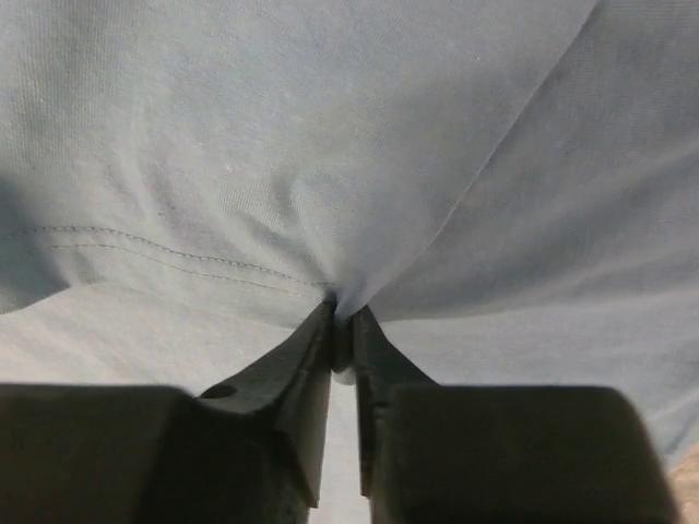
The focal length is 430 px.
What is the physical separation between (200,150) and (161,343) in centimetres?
9.0

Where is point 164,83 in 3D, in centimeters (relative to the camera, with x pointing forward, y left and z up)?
(11.1, 5.1, 4.6)

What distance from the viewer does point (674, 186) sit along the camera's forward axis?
116mm

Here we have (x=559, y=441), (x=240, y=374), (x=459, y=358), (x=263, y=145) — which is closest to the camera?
(x=559, y=441)

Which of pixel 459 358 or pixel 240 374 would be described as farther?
pixel 459 358

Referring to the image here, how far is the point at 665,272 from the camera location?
0.433ft

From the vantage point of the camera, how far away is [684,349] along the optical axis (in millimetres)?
150

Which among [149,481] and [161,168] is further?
[161,168]

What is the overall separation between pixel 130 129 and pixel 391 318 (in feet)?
0.33

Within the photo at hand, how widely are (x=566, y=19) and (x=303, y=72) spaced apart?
0.203 feet

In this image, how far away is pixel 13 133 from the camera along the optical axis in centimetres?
12.2

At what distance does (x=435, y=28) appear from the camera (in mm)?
98

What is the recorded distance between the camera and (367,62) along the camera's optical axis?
10.4 cm

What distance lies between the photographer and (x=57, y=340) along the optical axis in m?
0.18

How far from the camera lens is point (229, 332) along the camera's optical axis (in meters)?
0.17

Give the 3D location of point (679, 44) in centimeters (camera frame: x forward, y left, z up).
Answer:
(9.6, -7.3, 4.9)

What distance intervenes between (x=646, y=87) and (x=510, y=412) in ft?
0.34

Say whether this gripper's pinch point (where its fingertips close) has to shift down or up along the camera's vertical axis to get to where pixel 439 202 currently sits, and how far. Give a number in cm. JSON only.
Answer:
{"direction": "up", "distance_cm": 3.5}

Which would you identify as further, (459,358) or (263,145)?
(459,358)

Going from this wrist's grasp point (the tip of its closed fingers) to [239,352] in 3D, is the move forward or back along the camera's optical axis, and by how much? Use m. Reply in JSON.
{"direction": "forward", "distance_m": 0.023}

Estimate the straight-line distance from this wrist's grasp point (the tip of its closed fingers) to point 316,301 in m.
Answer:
0.01

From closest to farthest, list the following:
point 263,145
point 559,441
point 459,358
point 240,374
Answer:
point 559,441 → point 240,374 → point 263,145 → point 459,358

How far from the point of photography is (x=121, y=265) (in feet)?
0.49

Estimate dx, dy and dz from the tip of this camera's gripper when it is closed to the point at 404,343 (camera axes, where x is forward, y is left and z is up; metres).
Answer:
(0.011, -0.023, -0.013)

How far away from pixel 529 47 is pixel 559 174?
3.5 cm

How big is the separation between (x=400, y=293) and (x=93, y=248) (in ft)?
0.35

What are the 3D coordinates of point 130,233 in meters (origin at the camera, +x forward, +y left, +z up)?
(0.140, 0.075, 0.009)
